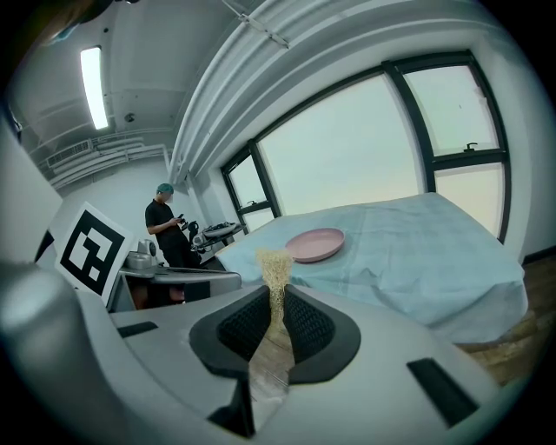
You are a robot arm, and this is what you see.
(1) the sponge near (274, 260) or the spot at pixel (321, 181) nearer to camera
Solution: The sponge near (274, 260)
(2) From the camera's point of view, which is nearer: the spot at pixel (395, 203) or the spot at pixel (334, 115)?
Solution: The spot at pixel (395, 203)
(3) Given the spot at pixel (227, 189) and the spot at pixel (202, 140), return the one farther from the camera.
Solution: The spot at pixel (227, 189)
(4) What distance separates the spot at pixel (212, 121) from the spot at pixel (333, 262)?
Solution: 1696 mm
